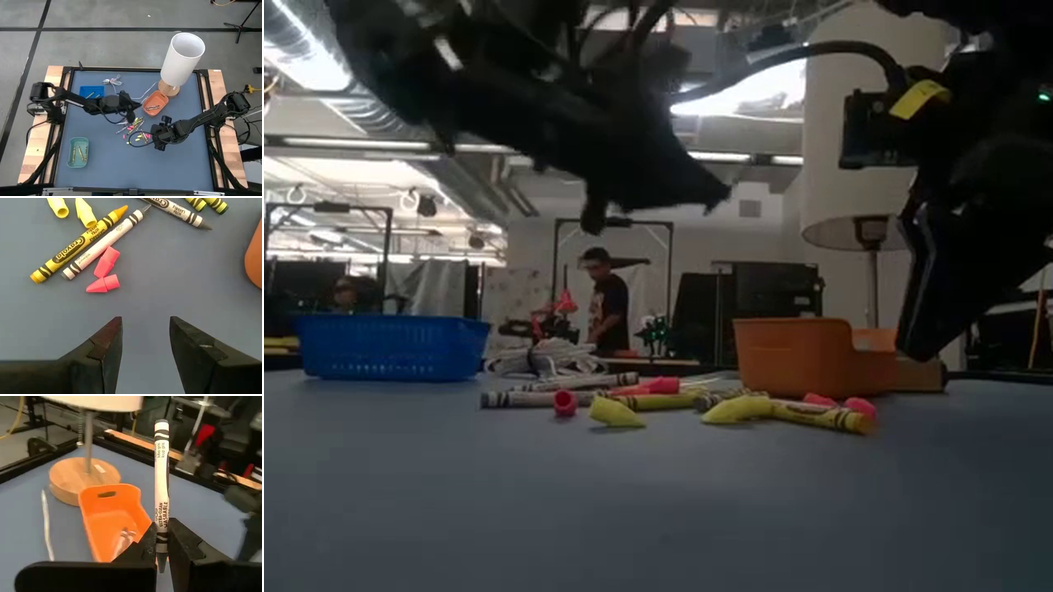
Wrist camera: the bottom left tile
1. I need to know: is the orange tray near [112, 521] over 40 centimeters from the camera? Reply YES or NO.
NO
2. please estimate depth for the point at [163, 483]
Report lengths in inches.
3.8 inches
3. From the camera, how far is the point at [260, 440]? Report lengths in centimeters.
70.9 centimeters
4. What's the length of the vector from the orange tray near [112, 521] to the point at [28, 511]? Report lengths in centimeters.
13.9 centimeters
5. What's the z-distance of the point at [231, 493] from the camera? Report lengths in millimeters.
199 millimeters
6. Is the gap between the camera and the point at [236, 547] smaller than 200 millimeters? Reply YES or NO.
NO
